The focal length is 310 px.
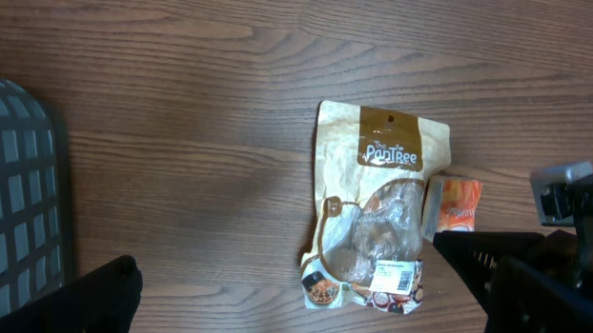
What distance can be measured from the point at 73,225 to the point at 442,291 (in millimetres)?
430

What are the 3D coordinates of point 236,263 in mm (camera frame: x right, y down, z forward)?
(-67, 109, 348)

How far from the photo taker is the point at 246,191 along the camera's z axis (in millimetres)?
338

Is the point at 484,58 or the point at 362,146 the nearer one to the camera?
the point at 362,146

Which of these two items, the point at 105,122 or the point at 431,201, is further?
the point at 431,201

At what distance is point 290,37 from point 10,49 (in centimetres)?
26.9

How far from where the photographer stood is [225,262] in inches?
13.63

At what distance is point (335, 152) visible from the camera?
0.33 metres

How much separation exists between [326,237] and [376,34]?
0.23 meters

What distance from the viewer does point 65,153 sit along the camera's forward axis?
30.9cm

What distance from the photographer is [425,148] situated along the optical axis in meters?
0.34

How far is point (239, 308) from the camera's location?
35.6 cm

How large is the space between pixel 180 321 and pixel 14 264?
17.9 cm

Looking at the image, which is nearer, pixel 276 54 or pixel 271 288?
pixel 276 54

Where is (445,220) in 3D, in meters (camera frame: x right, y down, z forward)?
(0.164, 0.059, 0.338)

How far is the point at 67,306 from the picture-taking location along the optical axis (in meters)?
0.07

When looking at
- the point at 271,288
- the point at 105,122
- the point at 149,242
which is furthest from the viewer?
the point at 271,288

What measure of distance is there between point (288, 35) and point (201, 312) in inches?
12.61

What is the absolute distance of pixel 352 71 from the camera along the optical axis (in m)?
0.33

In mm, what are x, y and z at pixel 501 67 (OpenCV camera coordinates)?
(236, -115, 351)

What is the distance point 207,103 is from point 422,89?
23.6 centimetres

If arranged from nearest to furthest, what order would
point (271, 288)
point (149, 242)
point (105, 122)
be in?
point (105, 122) → point (149, 242) → point (271, 288)

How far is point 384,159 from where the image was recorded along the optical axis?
323 millimetres
